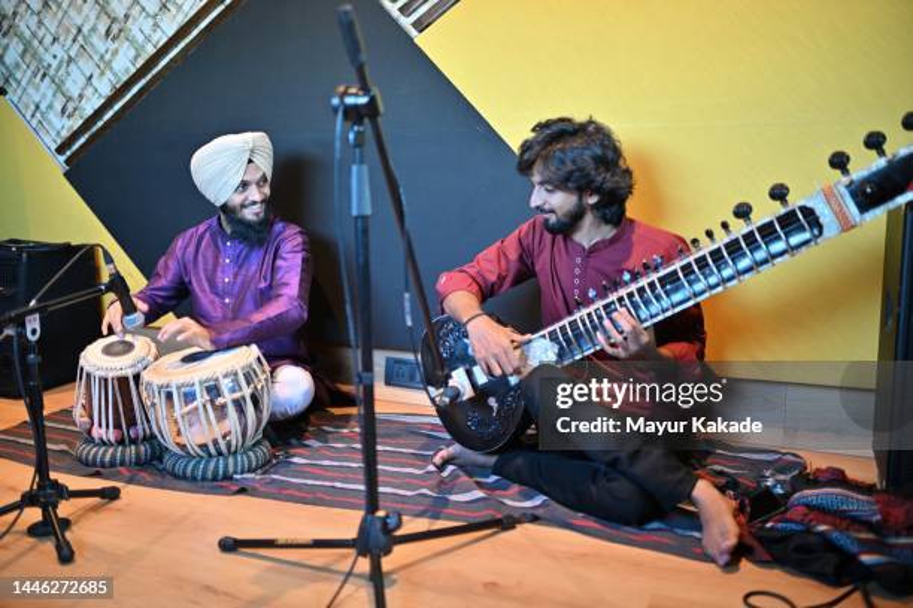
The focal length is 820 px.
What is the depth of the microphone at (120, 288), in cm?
231.6
